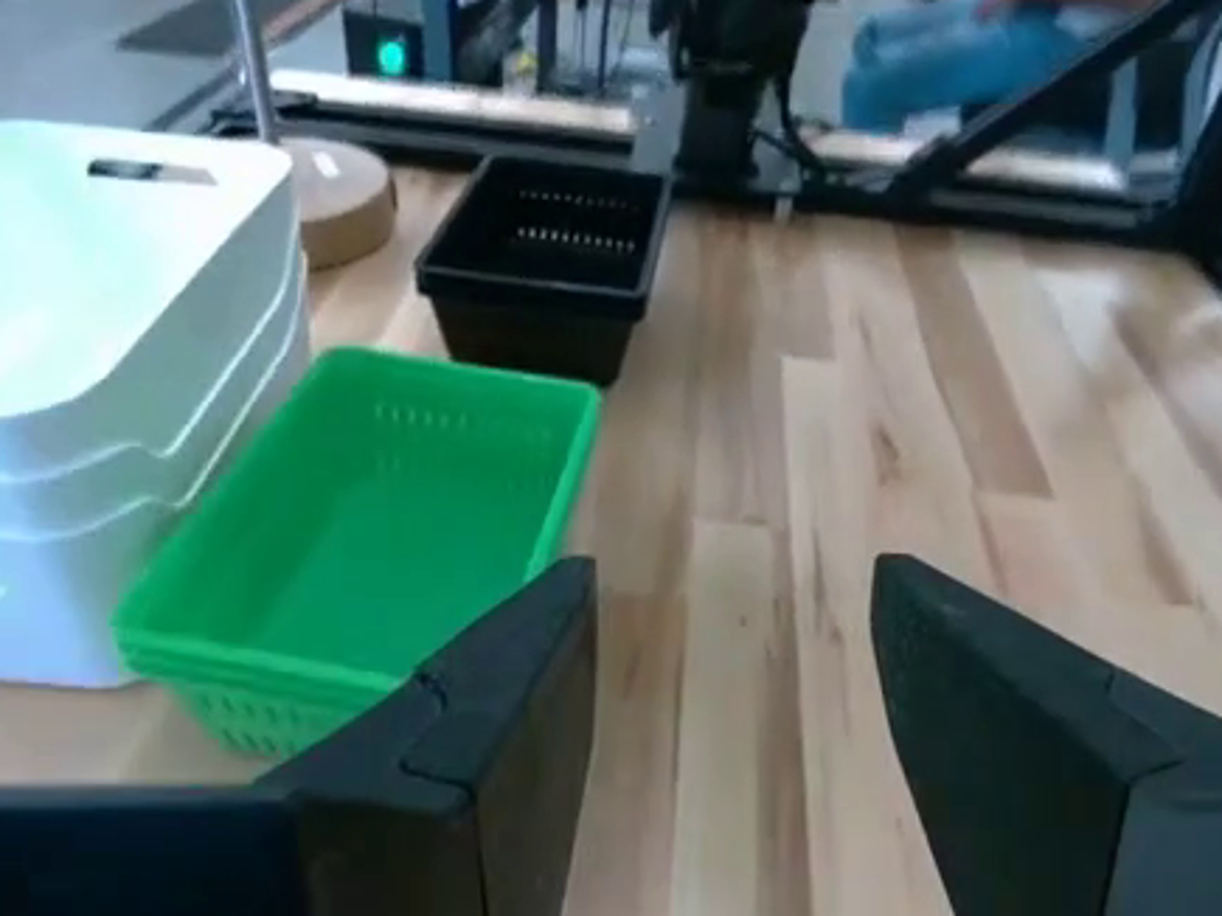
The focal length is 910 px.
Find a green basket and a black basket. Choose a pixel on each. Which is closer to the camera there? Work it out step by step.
Green basket: pixel (380, 521), depth ≈ 38.9 cm
Black basket: pixel (529, 243), depth ≈ 59.5 cm
Comparison: 38.9 < 59.5
Answer: green basket
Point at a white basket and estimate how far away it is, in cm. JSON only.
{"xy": [18, 369], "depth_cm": 39.1}
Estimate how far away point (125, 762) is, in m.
0.302
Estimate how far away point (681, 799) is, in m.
0.310
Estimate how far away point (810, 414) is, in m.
0.494
